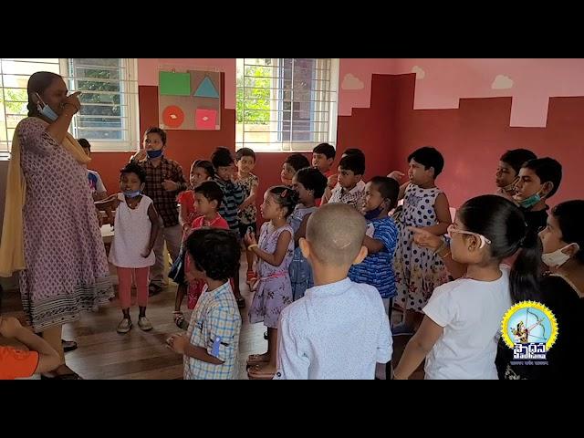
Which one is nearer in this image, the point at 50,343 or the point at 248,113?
the point at 50,343

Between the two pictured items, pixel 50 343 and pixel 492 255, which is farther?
pixel 50 343

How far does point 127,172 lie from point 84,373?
123cm

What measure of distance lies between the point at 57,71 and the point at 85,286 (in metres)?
3.06

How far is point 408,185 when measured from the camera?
3.31m

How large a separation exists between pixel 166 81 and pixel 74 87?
877mm

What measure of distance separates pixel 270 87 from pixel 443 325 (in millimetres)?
4645

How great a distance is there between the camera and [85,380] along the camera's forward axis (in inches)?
101

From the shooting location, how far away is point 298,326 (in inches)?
52.4

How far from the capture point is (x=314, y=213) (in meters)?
1.41

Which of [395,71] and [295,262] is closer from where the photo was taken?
[295,262]

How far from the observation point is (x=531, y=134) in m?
4.53

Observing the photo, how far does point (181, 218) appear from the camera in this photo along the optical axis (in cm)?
359

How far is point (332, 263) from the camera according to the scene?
1.37m

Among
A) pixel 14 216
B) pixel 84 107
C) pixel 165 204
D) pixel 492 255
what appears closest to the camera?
pixel 492 255

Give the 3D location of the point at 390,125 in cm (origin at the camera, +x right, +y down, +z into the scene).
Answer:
(124, -118, 625)

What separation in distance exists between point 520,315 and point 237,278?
86.8 inches

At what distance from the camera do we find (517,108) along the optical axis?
4.65 meters

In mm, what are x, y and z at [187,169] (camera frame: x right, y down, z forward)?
(-1104, -526, 5242)

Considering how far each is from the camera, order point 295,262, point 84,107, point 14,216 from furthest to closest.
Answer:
point 84,107 → point 295,262 → point 14,216

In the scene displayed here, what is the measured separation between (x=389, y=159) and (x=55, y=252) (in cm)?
474

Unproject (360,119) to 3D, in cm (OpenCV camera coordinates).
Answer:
(85, -122, 609)

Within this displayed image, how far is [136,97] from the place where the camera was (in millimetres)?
5012
